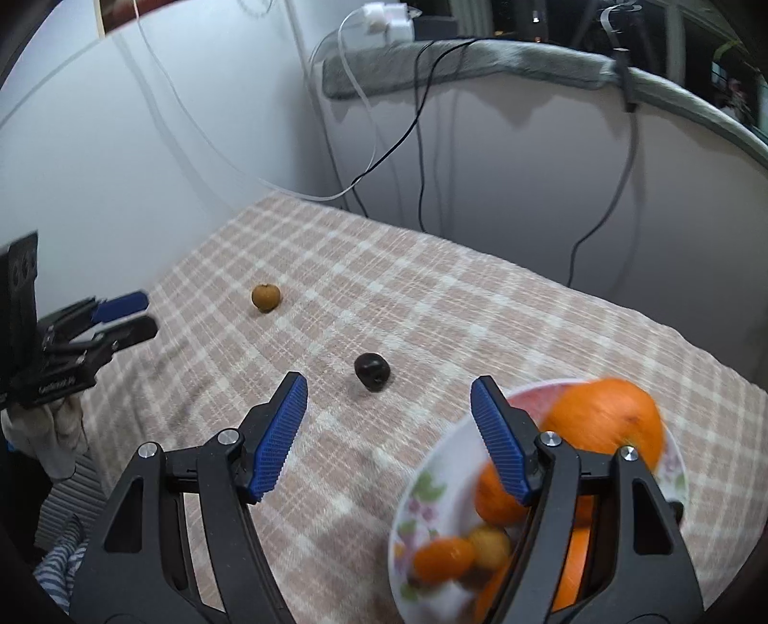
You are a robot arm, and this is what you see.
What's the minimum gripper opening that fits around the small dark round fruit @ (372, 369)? 1.0 inches
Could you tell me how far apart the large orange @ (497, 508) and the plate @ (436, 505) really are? 1.3 inches
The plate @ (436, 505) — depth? 4.9 inches
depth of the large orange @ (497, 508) 4.2 inches
